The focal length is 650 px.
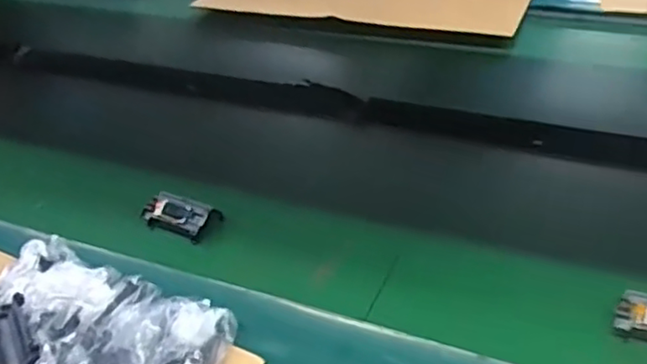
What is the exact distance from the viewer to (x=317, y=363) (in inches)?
18.79

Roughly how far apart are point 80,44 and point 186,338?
0.963m

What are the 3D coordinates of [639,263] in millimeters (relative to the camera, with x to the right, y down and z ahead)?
(552, 142, 1121)

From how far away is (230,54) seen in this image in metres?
1.241

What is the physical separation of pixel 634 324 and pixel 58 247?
48.7 cm

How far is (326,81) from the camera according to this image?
1204mm

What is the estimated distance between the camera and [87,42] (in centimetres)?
129.0

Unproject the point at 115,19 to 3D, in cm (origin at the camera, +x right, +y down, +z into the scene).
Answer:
(-39.1, -30.3, 124.4)

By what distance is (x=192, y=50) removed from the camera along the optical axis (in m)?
1.258

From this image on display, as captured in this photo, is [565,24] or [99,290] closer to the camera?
[99,290]

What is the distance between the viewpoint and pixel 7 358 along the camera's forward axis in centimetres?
49.2

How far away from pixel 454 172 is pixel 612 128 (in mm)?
289

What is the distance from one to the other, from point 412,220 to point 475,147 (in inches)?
6.94

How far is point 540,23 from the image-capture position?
3.140 feet

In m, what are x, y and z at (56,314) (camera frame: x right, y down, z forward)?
(-0.217, 0.108, 0.529)

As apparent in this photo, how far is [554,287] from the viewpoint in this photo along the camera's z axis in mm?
557

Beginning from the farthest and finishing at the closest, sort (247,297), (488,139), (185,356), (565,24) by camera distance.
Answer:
(488,139) → (565,24) → (247,297) → (185,356)

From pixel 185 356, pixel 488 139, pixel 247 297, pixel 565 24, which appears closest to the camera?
pixel 185 356

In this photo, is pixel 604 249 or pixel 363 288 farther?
pixel 604 249

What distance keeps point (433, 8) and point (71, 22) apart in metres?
0.711

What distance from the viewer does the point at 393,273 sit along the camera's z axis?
1.864ft

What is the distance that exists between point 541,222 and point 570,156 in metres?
0.125

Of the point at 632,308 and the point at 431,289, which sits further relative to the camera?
the point at 431,289
